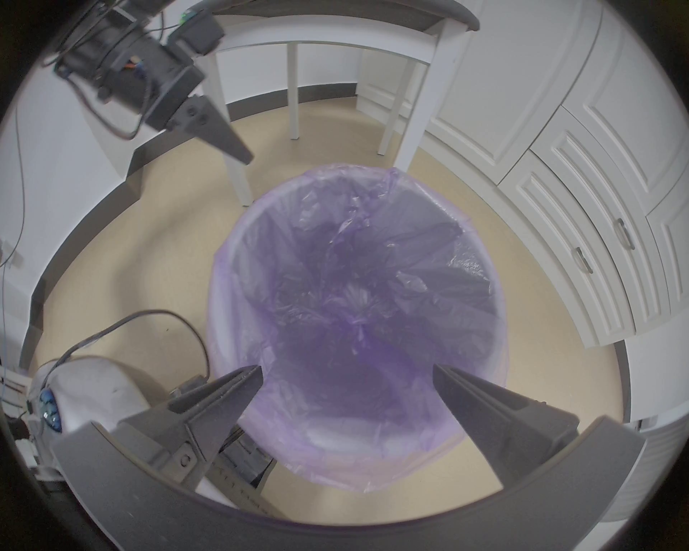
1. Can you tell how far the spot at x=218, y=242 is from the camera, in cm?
38.1 cm.
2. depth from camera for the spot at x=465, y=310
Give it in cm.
15.1 cm.
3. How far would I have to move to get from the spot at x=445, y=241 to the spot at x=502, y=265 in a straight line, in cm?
49.2 cm.
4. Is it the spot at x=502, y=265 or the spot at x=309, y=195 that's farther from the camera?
The spot at x=502, y=265.
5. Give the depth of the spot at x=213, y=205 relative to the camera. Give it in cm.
42.4 cm.
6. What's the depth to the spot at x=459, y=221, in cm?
16.0 cm.
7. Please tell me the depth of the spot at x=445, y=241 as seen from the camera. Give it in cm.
16.8 cm.
